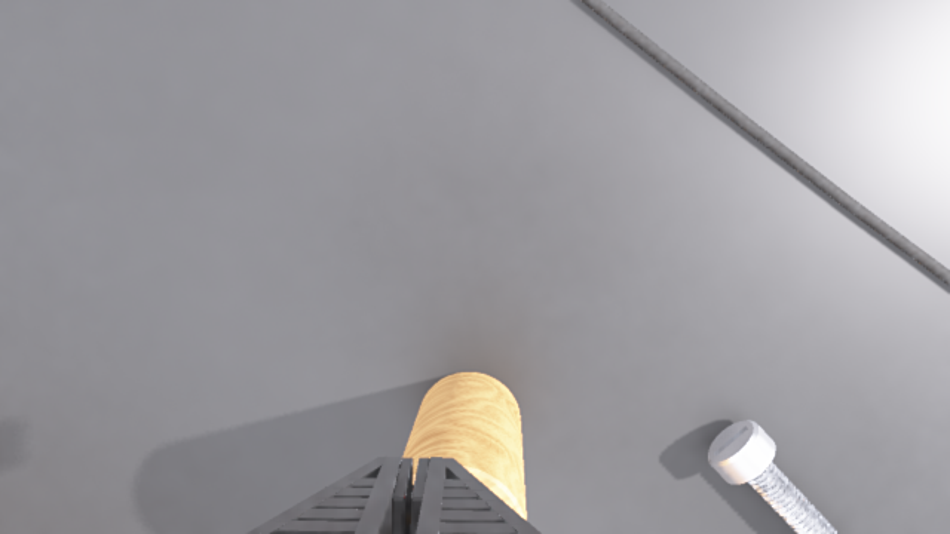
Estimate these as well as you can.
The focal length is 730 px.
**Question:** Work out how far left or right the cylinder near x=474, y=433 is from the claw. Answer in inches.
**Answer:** Estimate: 0.5in to the right.

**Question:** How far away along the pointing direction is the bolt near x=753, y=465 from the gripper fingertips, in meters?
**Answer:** 0.106m forward.

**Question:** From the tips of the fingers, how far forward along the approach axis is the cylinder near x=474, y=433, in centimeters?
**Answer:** 6.8cm more.

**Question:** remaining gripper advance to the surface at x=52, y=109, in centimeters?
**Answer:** 13.6cm in the pointing direction.

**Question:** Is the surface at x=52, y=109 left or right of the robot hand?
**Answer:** Pretty sure it's left.

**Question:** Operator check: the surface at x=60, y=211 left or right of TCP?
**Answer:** Left!

